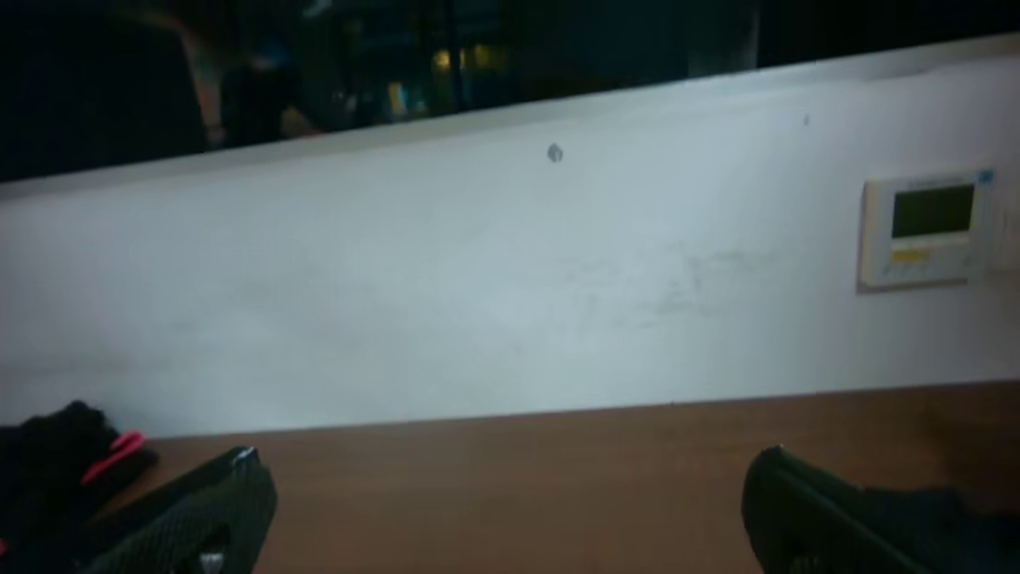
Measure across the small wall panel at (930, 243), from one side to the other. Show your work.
Actual size ≈ 12.7 cm
Edges: (922, 177), (936, 284)
Size in pixels = √((936 - 922)² + (284 - 177)²) = 108 px
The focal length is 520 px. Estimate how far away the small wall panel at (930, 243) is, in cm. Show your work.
Depth = focal length × actual size / size in pixels = 520 × 12.7 / 108 = 61.1 cm
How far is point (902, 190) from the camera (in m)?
0.57
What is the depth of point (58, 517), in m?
0.58
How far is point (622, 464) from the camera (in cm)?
56.7
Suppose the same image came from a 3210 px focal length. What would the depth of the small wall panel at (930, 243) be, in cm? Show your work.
Depth = focal length × actual size / size in pixels = 3210 × 12.7 / 108 = 377.5 cm
